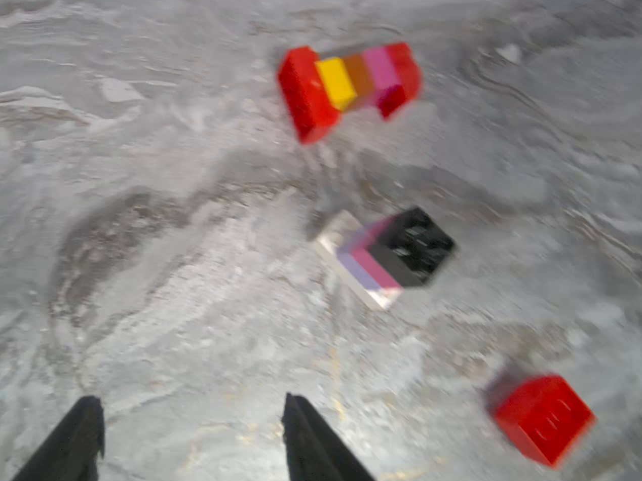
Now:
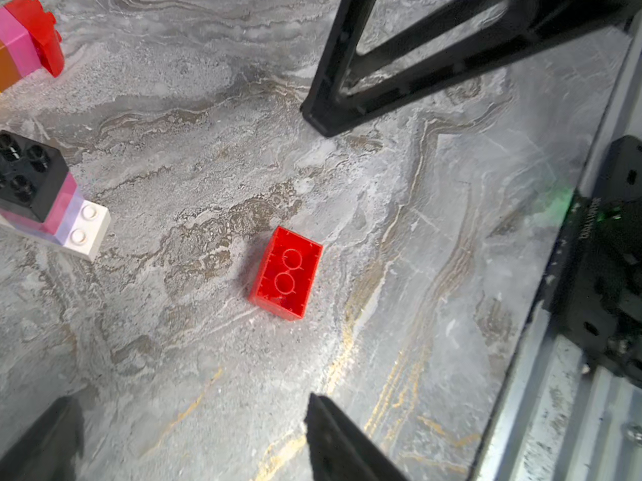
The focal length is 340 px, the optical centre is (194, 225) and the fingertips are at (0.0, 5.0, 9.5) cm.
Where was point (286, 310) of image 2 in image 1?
[537, 450]
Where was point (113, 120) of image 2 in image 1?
[422, 187]
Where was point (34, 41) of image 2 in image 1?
[397, 92]
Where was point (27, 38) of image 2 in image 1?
[394, 88]
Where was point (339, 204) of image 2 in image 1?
[605, 374]
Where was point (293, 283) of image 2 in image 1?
[553, 433]
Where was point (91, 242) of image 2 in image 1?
[389, 299]
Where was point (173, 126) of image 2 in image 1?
[473, 219]
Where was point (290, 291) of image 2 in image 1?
[548, 437]
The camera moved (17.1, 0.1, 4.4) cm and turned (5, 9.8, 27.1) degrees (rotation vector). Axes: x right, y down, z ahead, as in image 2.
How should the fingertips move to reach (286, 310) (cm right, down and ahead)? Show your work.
Same point in image 1: (537, 450)
Lens distortion: small
Without the rotation = (537, 450) rotated by (-5, -9.8, -27.1) degrees = (506, 303)
Parallax in x = 506 − 286 = 220 px
Pixels from centre = 506 − 194 = 312 px
Depth = (focal length × move right − pixels from centre × move ahead) ÷ parallax = (340 × 17.1 − 312 × 4.4) ÷ 220 = (5814 − 1372.8) ÷ 220 = 4441.2 ÷ 220 = 20.2 cm
Right of the camera ≈ 5.5 cm
Down from the camera ≈ 4.7 cm
Offset = (right, down, depth) − fingertips = (5.5, 4.7, 20.2) − (0.0, 5.0, 9.5) = (5.5, -0.3, 10.7) cm
If I closed now, would that point be between the fingertips? no
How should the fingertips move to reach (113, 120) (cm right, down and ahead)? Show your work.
Same point in image 1: (422, 187)
Lens distortion: small
Without the rotation = (422, 187) rotated by (-5, -9.8, -27.1) degrees = (314, 141)
Parallax in x = 314 − 113 = 201 px
Pixels from centre = 314 − 194 = 120 px
Depth = (focal length × move right − pixels from centre × move ahead) ÷ parallax = (340 × 17.1 − 120 × 4.4) ÷ 201 = (5814 − 528) ÷ 201 = 5286 ÷ 201 = 26.3 cm
Right of the camera ≈ -6.2 cm
Down from the camera ≈ -7.6 cm
Offset = (right, down, depth) − fingertips = (-6.2, -7.6, 26.3) − (0.0, 5.0, 9.5) = (-6.2, -12.6, 16.8) cm
If I closed now, would that point be between the fingertips? no
